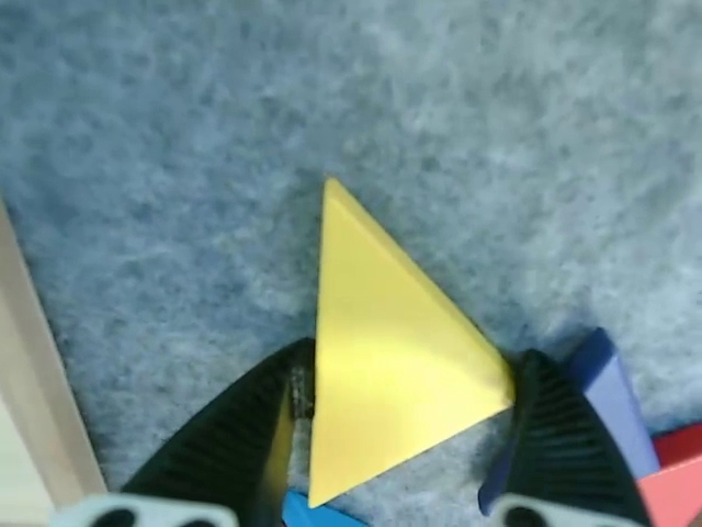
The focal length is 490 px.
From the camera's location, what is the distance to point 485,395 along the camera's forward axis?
4.37 inches

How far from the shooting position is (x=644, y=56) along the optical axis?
3.15 inches

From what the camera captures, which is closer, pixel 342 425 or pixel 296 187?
pixel 296 187

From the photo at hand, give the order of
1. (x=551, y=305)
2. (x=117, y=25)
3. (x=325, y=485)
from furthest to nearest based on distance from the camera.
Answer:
(x=325, y=485), (x=551, y=305), (x=117, y=25)

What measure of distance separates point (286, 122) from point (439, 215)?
3.3 cm

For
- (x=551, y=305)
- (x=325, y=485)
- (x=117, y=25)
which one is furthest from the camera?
(x=325, y=485)

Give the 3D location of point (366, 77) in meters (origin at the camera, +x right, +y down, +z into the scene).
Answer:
(0.000, -0.031, 0.082)

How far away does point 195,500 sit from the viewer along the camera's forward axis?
3.01 inches

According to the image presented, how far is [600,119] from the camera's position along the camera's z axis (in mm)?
85

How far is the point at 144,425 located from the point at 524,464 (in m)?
0.096

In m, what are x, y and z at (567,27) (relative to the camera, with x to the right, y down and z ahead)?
(0.032, -0.037, 0.078)

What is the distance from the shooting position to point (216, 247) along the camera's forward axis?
100 millimetres

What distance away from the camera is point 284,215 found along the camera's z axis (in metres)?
0.096

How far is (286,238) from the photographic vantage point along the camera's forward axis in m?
0.098

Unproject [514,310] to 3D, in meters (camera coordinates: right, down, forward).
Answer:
(0.033, 0.010, 0.108)

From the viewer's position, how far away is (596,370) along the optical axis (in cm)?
10.6

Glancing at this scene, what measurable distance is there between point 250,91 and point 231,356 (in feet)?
0.200

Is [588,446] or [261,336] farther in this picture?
[261,336]

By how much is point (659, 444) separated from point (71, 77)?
154mm

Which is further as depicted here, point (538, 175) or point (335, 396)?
point (335, 396)

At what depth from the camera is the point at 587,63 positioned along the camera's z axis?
8.1 cm
